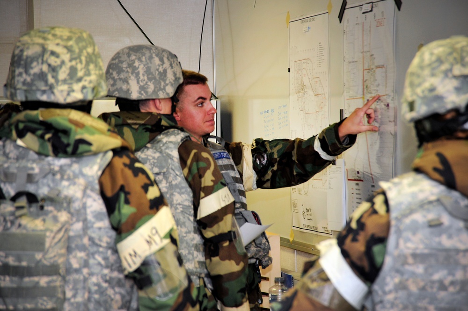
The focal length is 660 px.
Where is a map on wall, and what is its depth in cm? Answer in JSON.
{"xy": [311, 119], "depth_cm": 284.3}
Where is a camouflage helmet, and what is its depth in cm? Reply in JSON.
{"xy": [55, 67], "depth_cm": 183.4}
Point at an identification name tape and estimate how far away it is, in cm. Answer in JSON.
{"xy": [145, 240], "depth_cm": 182.1}
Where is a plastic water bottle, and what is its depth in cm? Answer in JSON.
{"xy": [277, 290], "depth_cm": 275.0}
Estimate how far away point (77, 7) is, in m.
3.619
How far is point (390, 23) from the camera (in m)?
2.403
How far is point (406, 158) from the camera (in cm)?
234.8
